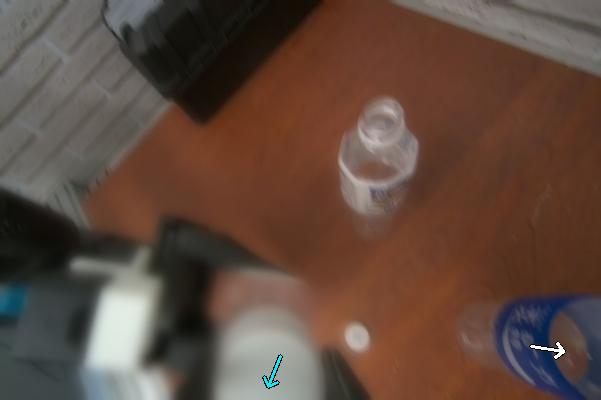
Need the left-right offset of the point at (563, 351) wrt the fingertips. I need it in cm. Right 17 centimetres
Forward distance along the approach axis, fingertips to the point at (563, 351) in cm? 4 centimetres
